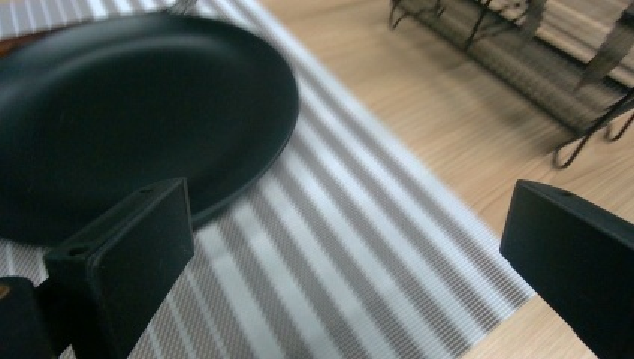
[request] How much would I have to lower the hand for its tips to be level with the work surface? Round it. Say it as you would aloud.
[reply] Eight centimetres.
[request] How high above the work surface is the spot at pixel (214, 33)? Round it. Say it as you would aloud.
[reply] Two centimetres.
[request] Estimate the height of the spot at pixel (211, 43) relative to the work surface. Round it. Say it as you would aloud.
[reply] Two centimetres.
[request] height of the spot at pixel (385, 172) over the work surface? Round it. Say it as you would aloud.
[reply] Zero centimetres.
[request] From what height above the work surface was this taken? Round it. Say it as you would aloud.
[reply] Seventeen centimetres.
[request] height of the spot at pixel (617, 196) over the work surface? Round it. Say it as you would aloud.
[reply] Zero centimetres.
